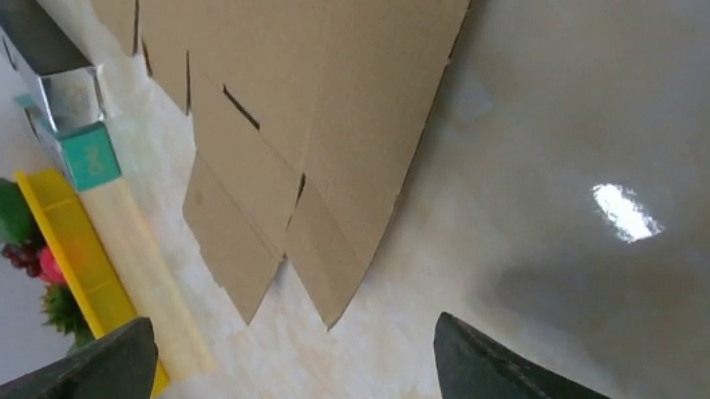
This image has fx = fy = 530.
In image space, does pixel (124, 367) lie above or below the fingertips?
below

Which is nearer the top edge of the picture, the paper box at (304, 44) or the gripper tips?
the paper box at (304, 44)

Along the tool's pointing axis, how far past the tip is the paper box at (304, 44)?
7.9 centimeters

